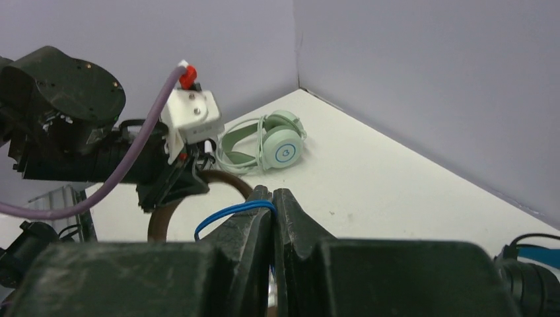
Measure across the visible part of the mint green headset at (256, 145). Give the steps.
True span ≈ 22.8 cm
Edge pixels: (216, 158), (304, 131)
Span in pixels = √((304 − 216)² + (158 − 131)²) = 92 px
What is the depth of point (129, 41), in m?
0.648
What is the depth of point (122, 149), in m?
0.274
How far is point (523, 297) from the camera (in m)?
0.347
